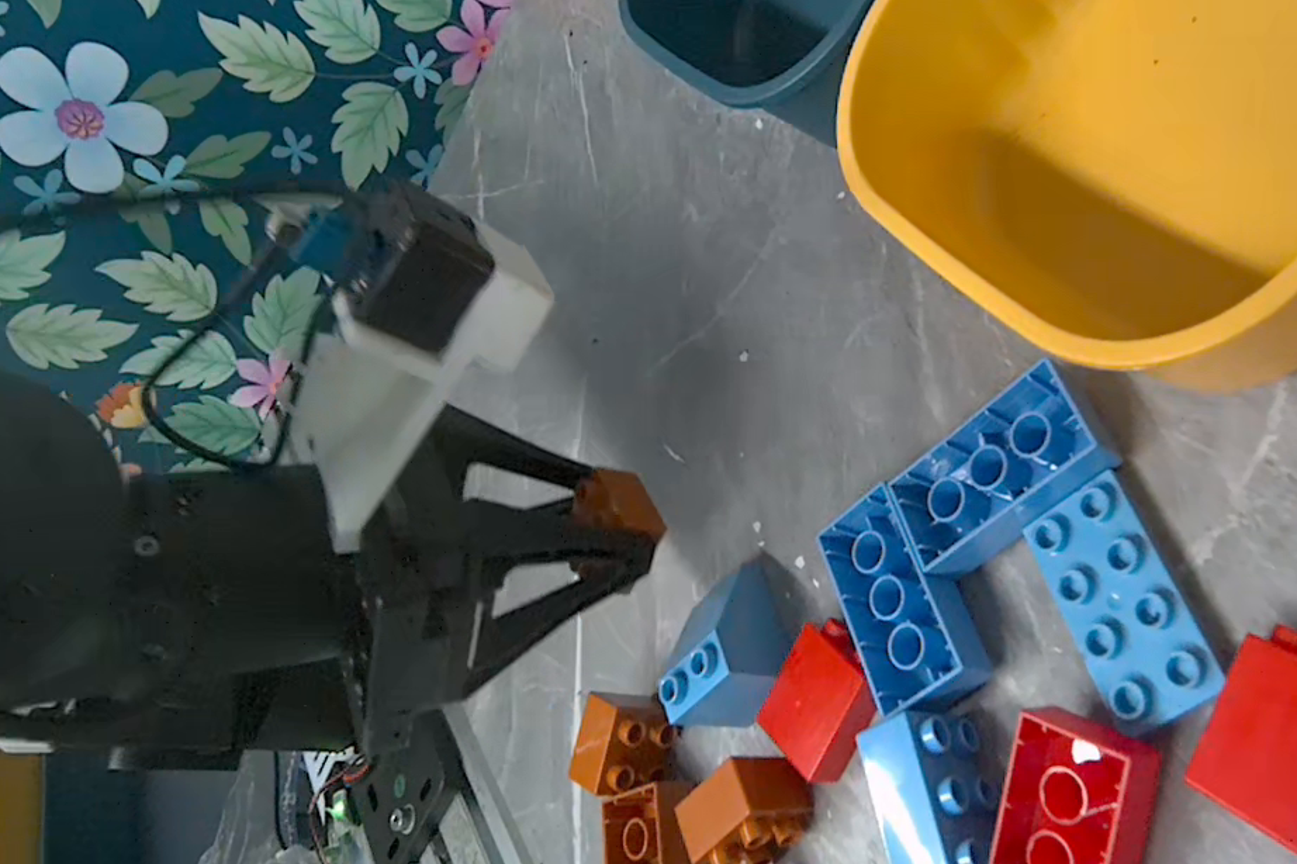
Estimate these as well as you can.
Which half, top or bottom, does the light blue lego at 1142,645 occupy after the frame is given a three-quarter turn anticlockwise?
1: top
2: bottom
2
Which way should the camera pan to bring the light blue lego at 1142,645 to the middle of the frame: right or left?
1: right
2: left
1
